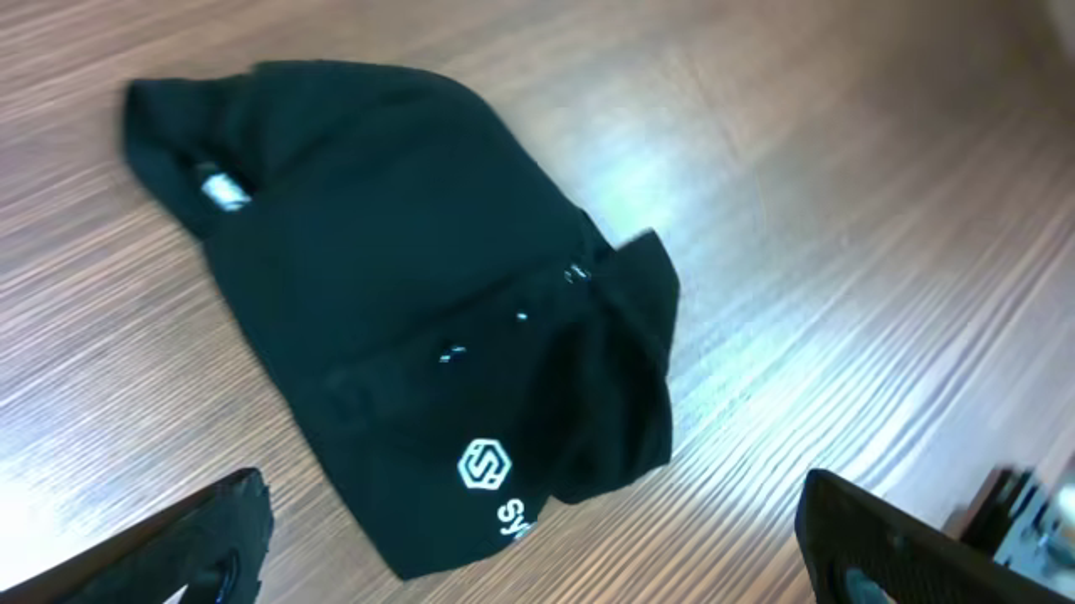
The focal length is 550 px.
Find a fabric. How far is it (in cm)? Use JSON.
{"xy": [457, 329], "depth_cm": 23.0}
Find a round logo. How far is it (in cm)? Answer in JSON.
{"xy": [482, 467], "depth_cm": 23.6}
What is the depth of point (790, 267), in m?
0.39
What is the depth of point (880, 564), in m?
0.07
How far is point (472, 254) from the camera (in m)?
0.24
